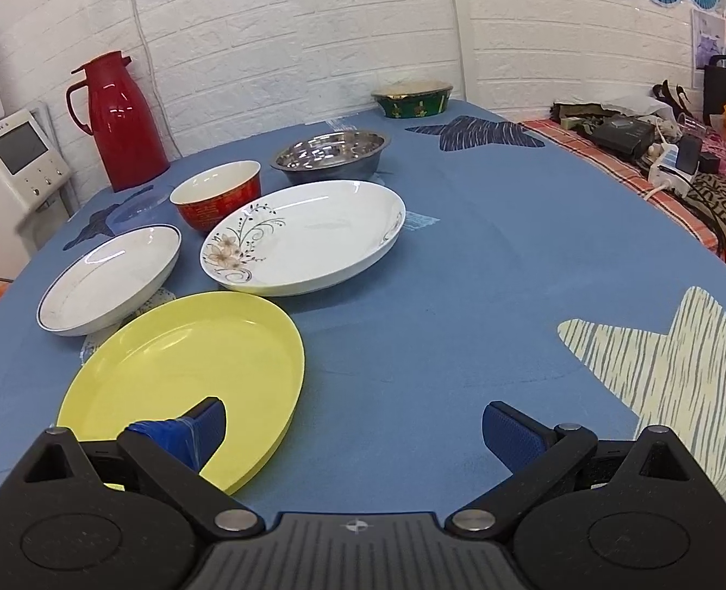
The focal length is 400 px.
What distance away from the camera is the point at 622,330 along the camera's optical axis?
0.223m

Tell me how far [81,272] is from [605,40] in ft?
3.958

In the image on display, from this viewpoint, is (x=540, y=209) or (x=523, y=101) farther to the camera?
(x=523, y=101)

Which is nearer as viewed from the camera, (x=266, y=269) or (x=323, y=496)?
(x=323, y=496)

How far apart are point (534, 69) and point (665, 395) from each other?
0.902m

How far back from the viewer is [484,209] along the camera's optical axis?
37.3 centimetres

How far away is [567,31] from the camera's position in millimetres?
747

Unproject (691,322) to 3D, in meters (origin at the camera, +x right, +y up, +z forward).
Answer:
(0.230, -0.018, 0.214)

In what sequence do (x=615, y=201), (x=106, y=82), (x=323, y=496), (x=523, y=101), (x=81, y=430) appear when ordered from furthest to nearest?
(x=523, y=101) → (x=106, y=82) → (x=615, y=201) → (x=81, y=430) → (x=323, y=496)

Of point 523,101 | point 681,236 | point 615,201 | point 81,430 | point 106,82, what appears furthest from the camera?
point 523,101

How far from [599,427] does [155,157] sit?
84.5 cm

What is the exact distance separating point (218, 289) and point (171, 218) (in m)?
0.231

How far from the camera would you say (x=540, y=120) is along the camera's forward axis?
33.86 inches

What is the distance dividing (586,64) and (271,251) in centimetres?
96.5

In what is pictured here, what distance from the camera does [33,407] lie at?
9.68 inches

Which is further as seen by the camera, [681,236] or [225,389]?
[681,236]

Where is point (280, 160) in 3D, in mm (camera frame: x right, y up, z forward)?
(-100, 162, 465)

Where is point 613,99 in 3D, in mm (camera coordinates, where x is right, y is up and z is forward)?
(689, 541, 863)

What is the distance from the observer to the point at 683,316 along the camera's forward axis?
0.720ft

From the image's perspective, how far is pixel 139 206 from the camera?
22.82 inches

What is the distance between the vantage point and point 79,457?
0.064m

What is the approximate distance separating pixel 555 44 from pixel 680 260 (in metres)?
0.792

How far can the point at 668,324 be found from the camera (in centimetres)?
21.8
